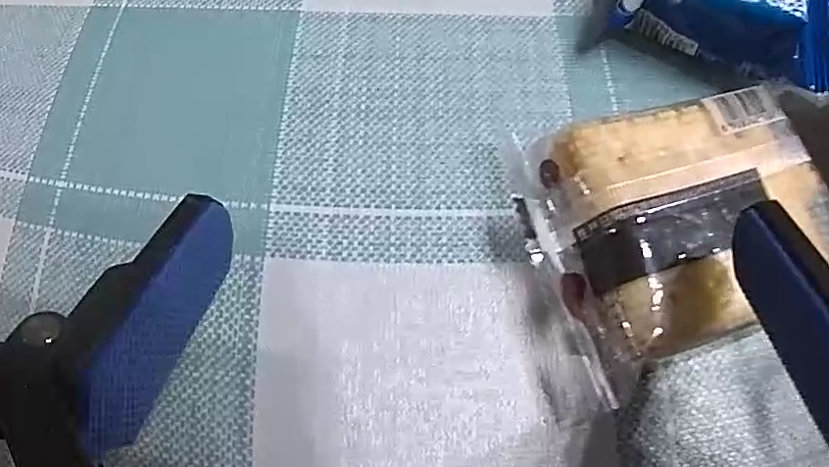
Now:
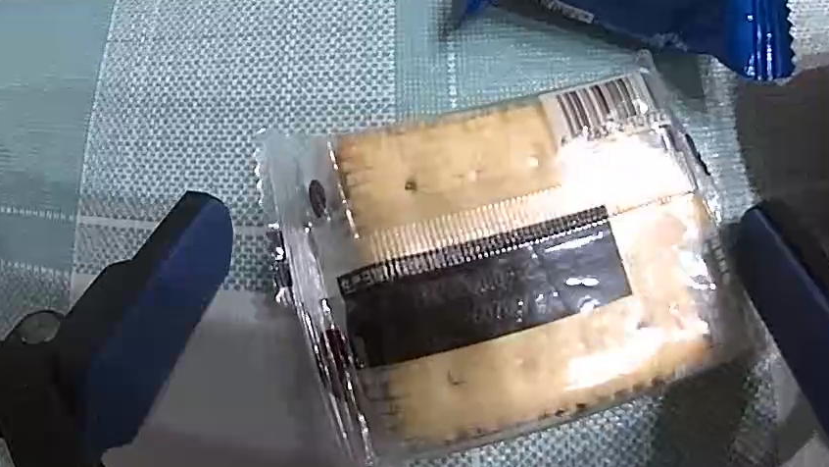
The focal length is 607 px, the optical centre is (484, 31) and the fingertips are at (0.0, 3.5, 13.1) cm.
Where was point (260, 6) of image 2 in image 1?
[446, 37]
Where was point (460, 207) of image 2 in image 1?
[657, 172]
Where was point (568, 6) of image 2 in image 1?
[681, 37]
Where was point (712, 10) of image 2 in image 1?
[787, 40]
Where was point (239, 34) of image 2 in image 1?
[430, 58]
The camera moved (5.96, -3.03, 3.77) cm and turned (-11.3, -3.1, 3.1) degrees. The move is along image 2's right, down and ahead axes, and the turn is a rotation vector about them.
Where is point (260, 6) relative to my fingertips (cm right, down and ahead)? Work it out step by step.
In image 1: (446, 37)
Lens distortion: small
Corrected for the turn = (446, 37) rotated by (11.3, 3.1, -3.1) degrees = (476, -83)
Shift in x = 476 - 260 = 216 px
Pixels from centre = 476 - 484 = -8 px
Depth = (focal length * move right - pixels from centre * move ahead) / shift = (607 * 5.96 - (-8) * 3.77) / 216 = (3617.72 - (-30.16)) / 216 = 3647.88 / 216 = 16.9 cm
Right of the camera ≈ -6.6 cm
Down from the camera ≈ -0.7 cm
Offset = (right, down, depth) - fingertips = (-6.6, -0.7, 16.9) - (0.0, 3.5, 13.1) = (-6.6, -4.2, 3.8) cm
Would the fingertips close on that exact spot? no
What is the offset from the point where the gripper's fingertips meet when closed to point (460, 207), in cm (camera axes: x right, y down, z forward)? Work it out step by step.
In image 1: (657, 172)
Lens distortion: small
Corrected for the turn = (657, 172) rotated by (11.3, 3.1, -3.1) degrees = (693, 41)
Shift in x = 693 - 460 = 233 px
Pixels from centre = 693 - 484 = 209 px
Depth = (focal length * move right - pixels from centre * move ahead) / shift = (607 * 5.96 - 209 * 3.77) / 233 = (3617.72 - 787.93) / 233 = 2829.79 / 233 = 12.1 cm
Right of the camera = (x - centre x) * depth / focal length = (460 - 484) * 12.1 / 607 = -0.5 cm
Down from the camera = (y - centre y) * depth / focal length = (207 - 31) * 12.1 / 607 = 3.5 cm
Offset = (right, down, depth) - fingertips = (-0.5, 3.5, 12.1) - (0.0, 3.5, 13.1) = (-0.5, 0.0, -1.0) cm
Would the fingertips close on that exact spot? yes
